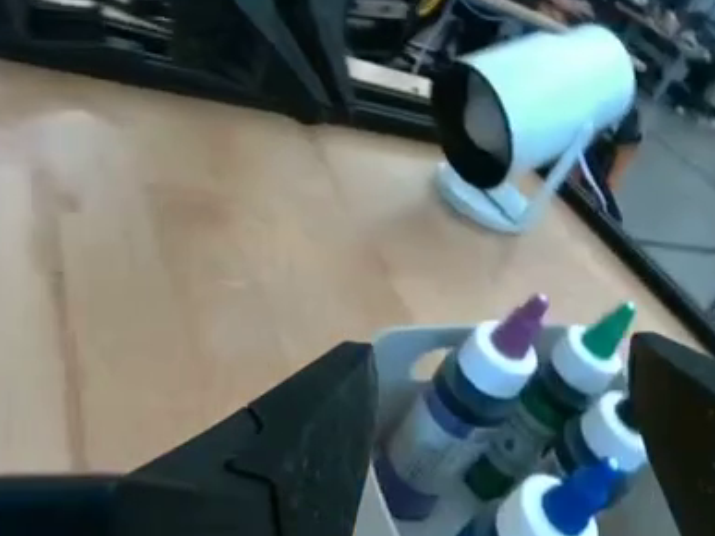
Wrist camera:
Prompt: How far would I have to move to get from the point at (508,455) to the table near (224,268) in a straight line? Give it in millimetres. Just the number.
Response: 188

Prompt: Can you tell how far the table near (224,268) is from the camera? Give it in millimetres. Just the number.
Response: 355

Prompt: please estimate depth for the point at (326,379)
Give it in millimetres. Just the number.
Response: 86

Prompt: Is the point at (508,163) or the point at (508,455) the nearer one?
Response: point at (508,455)

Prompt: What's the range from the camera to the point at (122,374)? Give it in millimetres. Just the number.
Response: 277

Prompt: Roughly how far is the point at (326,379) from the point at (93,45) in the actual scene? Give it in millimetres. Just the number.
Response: 444

